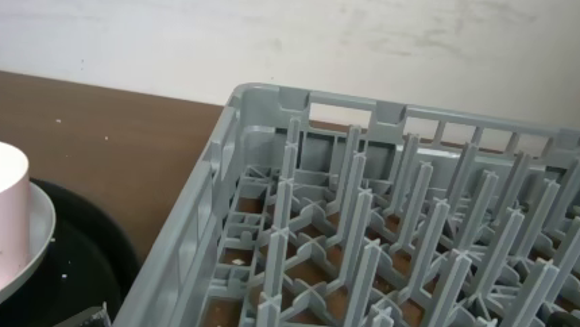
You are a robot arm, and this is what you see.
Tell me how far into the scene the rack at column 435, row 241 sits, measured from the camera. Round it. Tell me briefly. The rack at column 435, row 241 is at a depth of 32 cm.
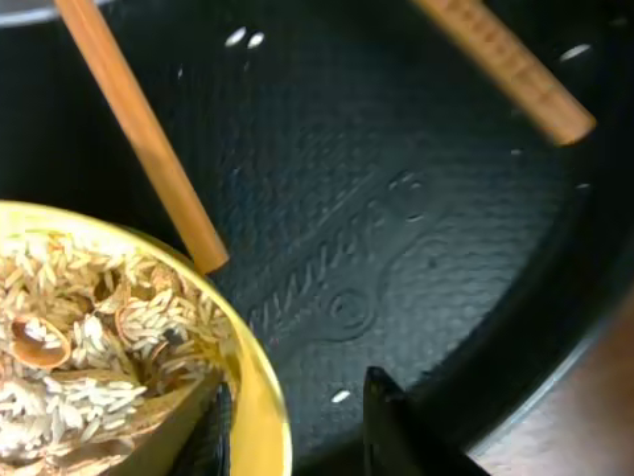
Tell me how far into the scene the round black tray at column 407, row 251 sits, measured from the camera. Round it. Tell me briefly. The round black tray at column 407, row 251 is at a depth of 15 cm.
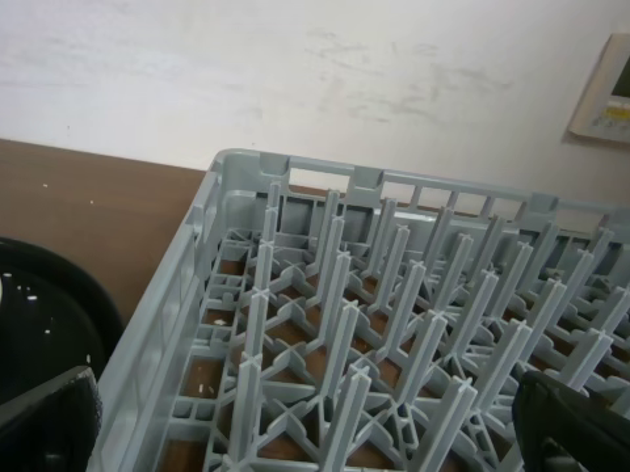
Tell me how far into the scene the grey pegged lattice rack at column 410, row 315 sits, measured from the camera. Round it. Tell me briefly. The grey pegged lattice rack at column 410, row 315 is at a depth of 34 cm.
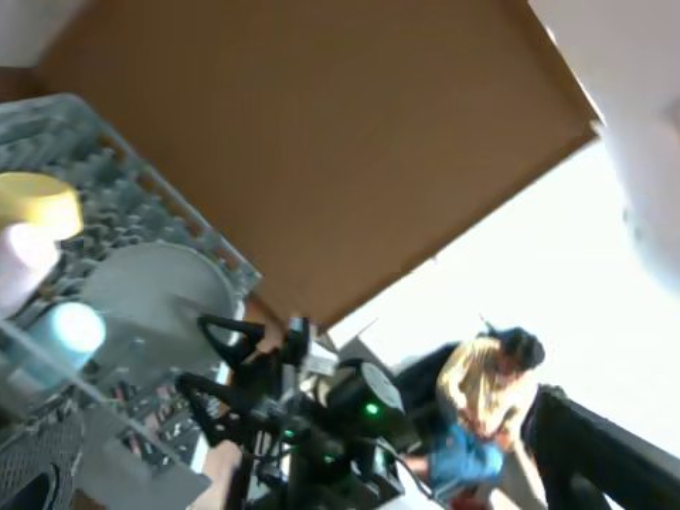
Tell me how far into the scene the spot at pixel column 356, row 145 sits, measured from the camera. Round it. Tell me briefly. The spot at pixel column 356, row 145 is at a depth of 93 cm.
